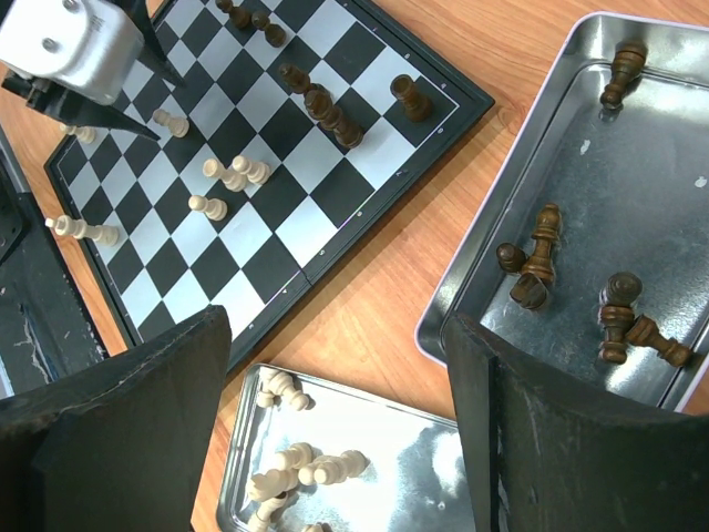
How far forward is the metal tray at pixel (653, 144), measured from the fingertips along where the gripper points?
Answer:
~12.8cm
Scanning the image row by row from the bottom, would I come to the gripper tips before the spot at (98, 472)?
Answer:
no
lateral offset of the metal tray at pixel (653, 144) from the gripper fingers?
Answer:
16.4cm right
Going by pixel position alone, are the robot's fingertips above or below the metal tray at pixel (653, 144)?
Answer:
below
